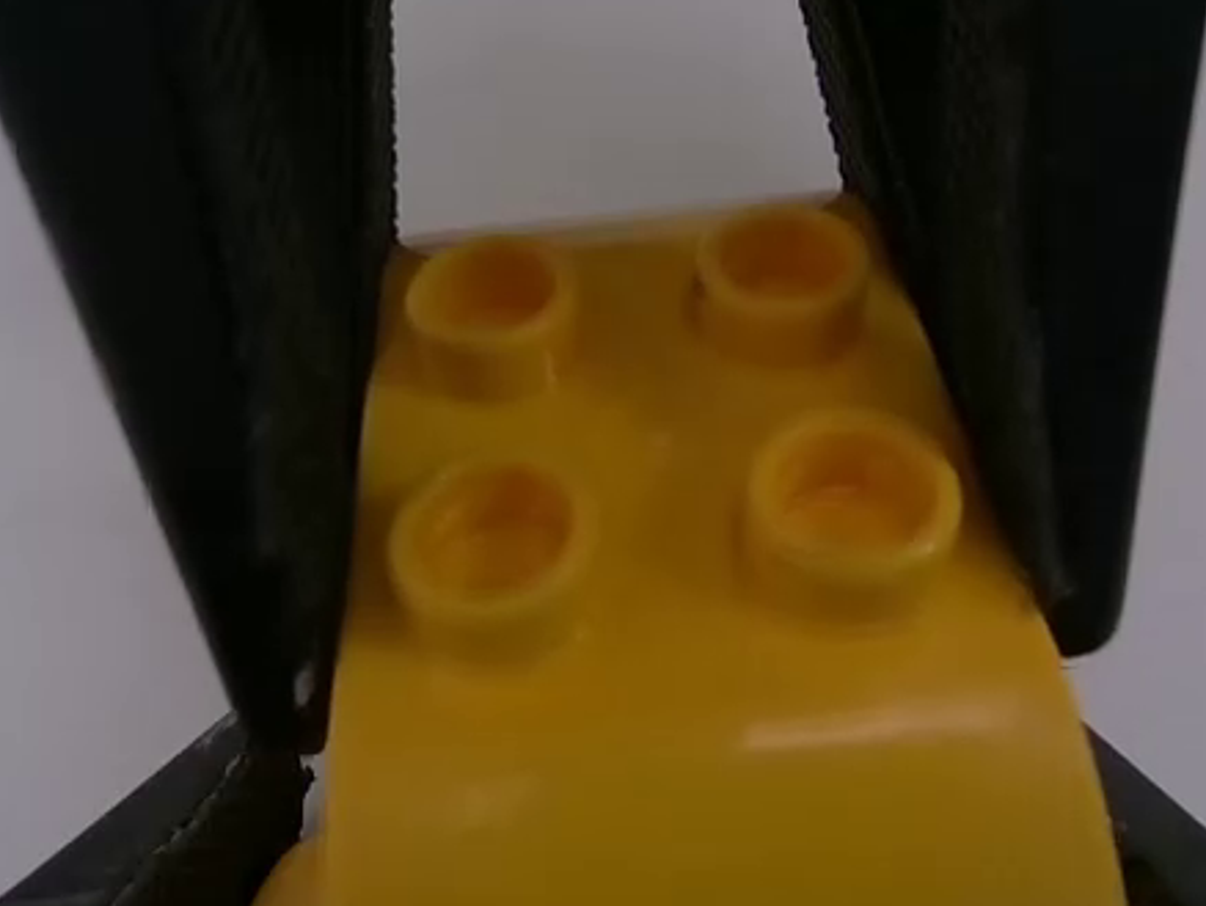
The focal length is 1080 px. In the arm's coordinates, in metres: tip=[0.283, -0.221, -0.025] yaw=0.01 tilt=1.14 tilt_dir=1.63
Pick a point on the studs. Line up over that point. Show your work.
Studs: at (854, 497)
Going straight down, the gripper lands at: (618, 758)
Gap right in the picture ≈ 0.017 m
Gap up in the picture ≈ -0.002 m
Picture right, in the arm's axes = (cos(yaw), sin(yaw)) = (cos(0.01), sin(0.01)) = (1.000, 0.010)
Picture up, in the arm's axes = (-sin(yaw), cos(yaw)) = (-0.010, 1.000)
Move = gap right * picture right + gap up * picture up = 0.017 * (1.000, 0.010) + (-0.002) * (-0.010, 1.000) = (0.017, -0.002) m
New position = tip + move = (0.283, -0.221) + (0.017, -0.002) = (0.300, -0.223) m
Distance to move = sqrt(0.017^2 + (-0.002)^2) = 0.017 m
Lined up to begin with (within 0.02 m)? 0.017 < 0.02, so yes
